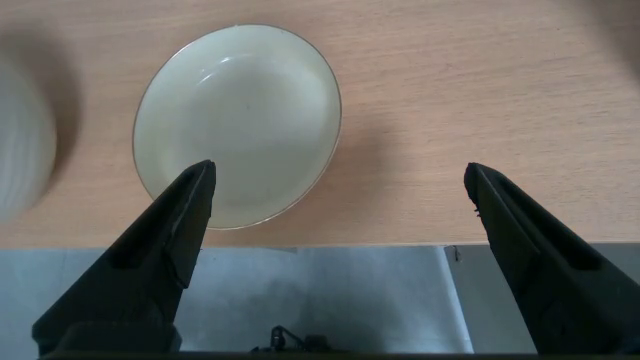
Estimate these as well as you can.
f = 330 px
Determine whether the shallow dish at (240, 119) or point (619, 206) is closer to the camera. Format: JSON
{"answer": "point (619, 206)"}
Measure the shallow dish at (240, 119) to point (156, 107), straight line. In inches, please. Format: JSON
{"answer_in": 2.6}
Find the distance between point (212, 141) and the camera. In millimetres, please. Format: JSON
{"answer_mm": 219}
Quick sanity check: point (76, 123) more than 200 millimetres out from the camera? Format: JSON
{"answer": true}
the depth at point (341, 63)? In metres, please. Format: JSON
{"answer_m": 0.219}
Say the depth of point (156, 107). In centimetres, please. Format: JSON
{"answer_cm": 23.2}
